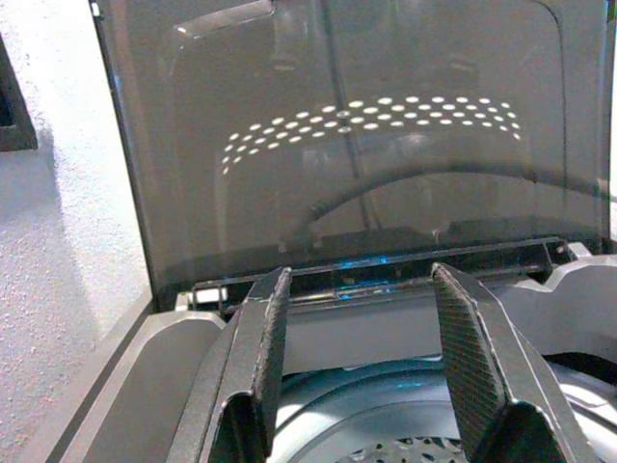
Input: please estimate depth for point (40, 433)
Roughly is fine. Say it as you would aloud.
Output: two hundred thirteen millimetres
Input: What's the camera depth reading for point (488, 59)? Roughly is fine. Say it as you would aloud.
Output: three hundred thirty-three millimetres
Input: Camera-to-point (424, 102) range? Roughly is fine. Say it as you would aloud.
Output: three hundred forty-one millimetres
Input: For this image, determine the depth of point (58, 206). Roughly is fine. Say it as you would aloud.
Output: four hundred ninety-seven millimetres
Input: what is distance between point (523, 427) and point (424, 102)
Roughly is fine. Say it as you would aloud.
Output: three hundred seventeen millimetres
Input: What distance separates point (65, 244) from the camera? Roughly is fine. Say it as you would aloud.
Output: five hundred five millimetres
